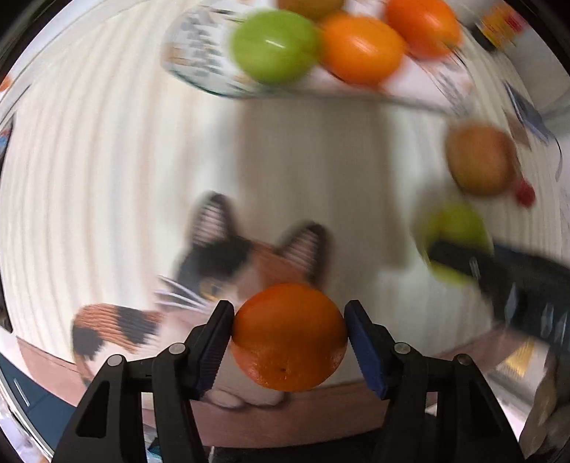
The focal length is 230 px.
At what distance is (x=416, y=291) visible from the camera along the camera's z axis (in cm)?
14.8

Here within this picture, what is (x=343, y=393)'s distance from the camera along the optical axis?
0.14 metres

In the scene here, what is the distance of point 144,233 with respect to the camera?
0.456 feet

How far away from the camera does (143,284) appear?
138 millimetres

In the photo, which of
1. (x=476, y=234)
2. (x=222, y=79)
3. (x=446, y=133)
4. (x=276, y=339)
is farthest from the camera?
(x=446, y=133)

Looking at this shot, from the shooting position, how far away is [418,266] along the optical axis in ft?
0.49

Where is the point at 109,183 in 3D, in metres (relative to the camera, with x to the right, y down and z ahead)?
(-0.139, -0.040, 0.137)

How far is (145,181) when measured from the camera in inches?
5.48

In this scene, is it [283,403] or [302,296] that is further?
[283,403]

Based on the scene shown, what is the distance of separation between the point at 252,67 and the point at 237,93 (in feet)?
0.11

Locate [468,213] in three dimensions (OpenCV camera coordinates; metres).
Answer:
(0.117, -0.014, 0.110)

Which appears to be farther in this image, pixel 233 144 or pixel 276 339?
pixel 233 144

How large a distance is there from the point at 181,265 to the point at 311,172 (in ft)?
0.35

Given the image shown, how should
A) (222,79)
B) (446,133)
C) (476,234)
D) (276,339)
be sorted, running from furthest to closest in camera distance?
(446,133)
(222,79)
(476,234)
(276,339)

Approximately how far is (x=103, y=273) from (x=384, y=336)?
0.20 m

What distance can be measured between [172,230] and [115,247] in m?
0.06

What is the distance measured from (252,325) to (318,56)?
0.524ft

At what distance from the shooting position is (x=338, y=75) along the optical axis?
125 mm

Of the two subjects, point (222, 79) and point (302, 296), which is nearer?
point (302, 296)

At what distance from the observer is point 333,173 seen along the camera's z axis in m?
0.14

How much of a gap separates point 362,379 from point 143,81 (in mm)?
317

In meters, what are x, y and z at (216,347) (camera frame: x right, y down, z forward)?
(-0.028, 0.047, 0.081)

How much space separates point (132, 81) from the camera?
138mm
